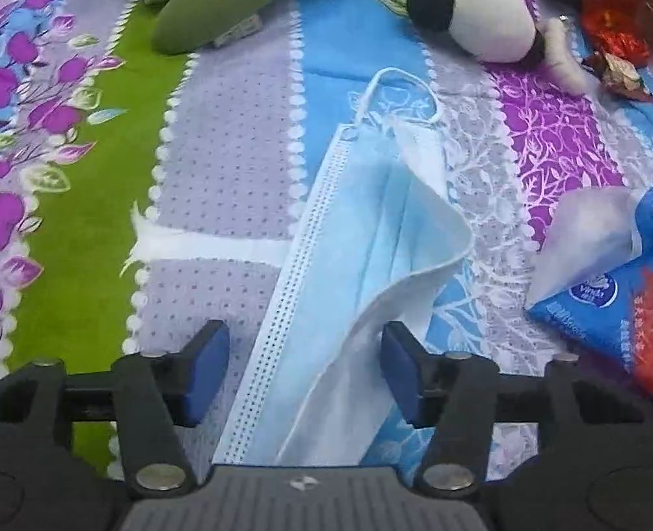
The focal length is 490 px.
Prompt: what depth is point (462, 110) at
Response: Roughly 25.4 cm.

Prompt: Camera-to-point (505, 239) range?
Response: About 21.9 cm.

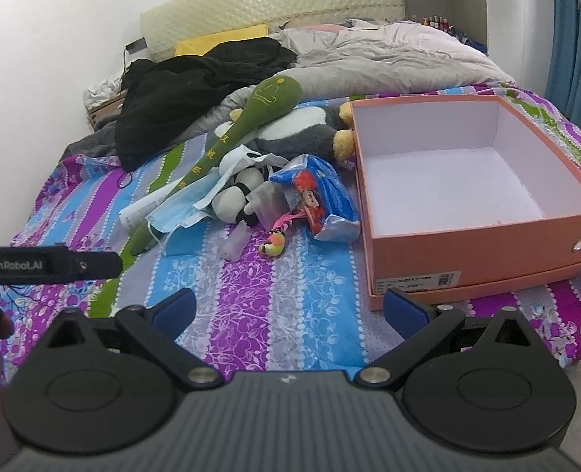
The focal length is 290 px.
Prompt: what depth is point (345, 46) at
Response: Roughly 92.4 cm.

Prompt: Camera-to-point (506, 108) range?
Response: About 38.8 cm.

